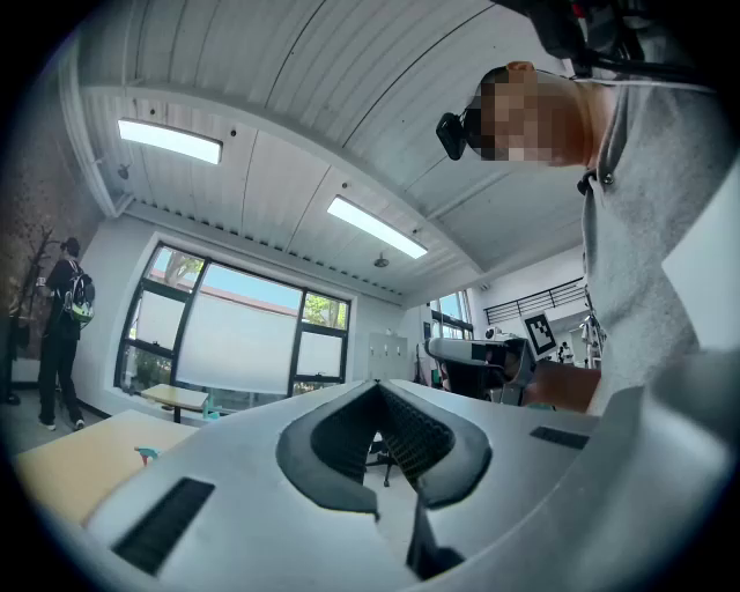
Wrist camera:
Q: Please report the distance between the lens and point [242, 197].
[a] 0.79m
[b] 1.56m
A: b
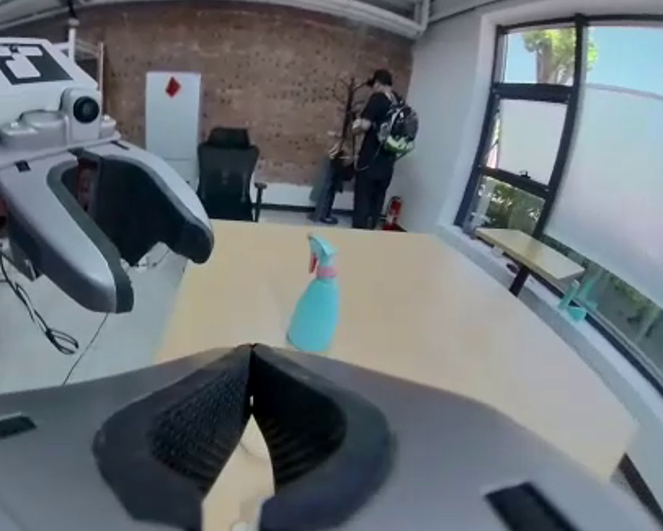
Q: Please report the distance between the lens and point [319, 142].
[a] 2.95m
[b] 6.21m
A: a
